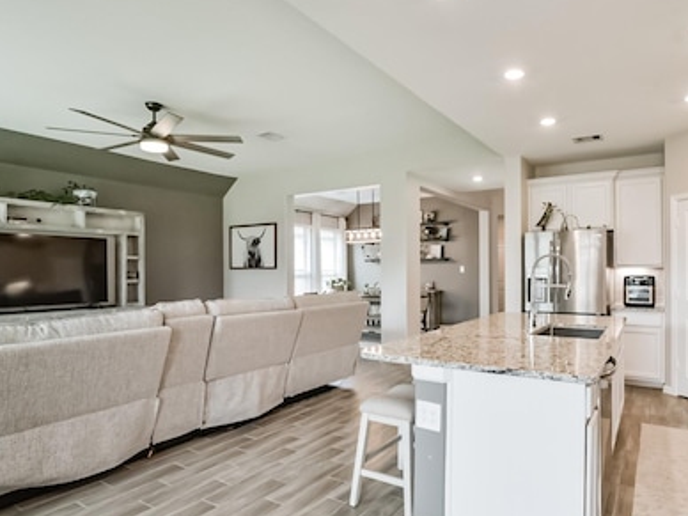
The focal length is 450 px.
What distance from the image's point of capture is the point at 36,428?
2629 millimetres

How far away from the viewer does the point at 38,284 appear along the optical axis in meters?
6.13

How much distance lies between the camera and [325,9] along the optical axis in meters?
2.29

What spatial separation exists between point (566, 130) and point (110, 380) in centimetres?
423

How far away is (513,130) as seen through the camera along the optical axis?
413 cm

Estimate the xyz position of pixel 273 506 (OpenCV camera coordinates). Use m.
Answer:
(-0.36, 1.38, 2.51)

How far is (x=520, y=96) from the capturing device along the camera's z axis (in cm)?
333

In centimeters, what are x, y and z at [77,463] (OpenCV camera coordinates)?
(-153, 121, 280)

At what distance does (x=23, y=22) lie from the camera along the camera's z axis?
3.25 metres

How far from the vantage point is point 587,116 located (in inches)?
145

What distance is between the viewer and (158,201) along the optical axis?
297 inches

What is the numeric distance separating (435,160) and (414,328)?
2258mm

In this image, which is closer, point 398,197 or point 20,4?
point 20,4

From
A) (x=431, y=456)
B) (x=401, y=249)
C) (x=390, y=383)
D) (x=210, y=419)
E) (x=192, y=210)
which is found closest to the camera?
(x=431, y=456)

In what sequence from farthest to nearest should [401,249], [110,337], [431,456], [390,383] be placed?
[401,249] > [390,383] > [110,337] > [431,456]

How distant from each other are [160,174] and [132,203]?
0.61m

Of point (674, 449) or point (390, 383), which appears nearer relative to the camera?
point (674, 449)

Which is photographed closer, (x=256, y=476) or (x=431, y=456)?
(x=431, y=456)

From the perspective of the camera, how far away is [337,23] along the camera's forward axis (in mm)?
2422

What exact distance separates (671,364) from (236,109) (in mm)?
5146

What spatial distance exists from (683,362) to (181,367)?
4.56 metres

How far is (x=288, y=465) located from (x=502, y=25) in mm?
2995

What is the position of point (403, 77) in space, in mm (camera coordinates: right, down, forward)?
(435, -1241, 3064)
